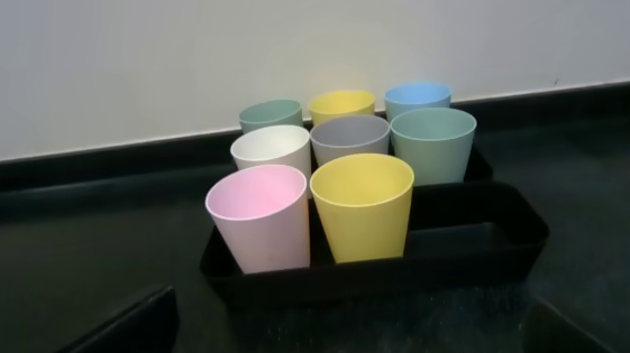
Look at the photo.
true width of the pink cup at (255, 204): 2.6in.
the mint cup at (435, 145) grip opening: 2.6in.
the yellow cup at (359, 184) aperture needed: 2.5in.
